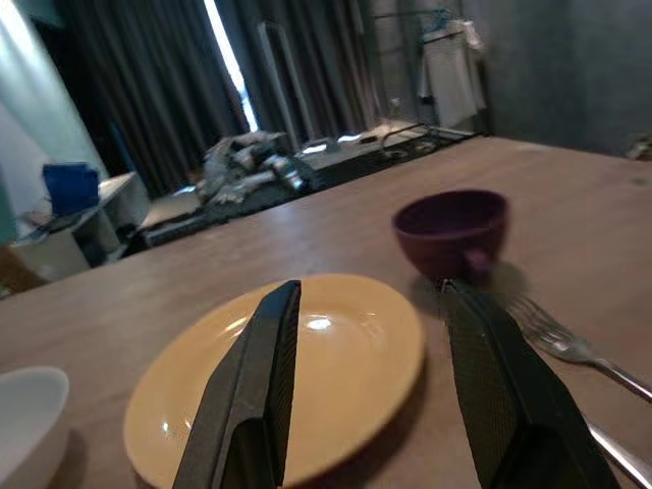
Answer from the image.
Checking: how far is the surface at [574, 355] from my camera right now? Round it. -> ~24 centimetres
How far is the surface at [191, 374] from where the picture was taken? Round it. -> ~30 centimetres
What's the camera's distance to the surface at [412, 370]? Round it. -> ~24 centimetres
The surface at [545, 337] is less than 10 centimetres from camera, true? Return a boolean. -> False
depth from camera for the surface at [480, 450]
Round it. -> ~8 centimetres
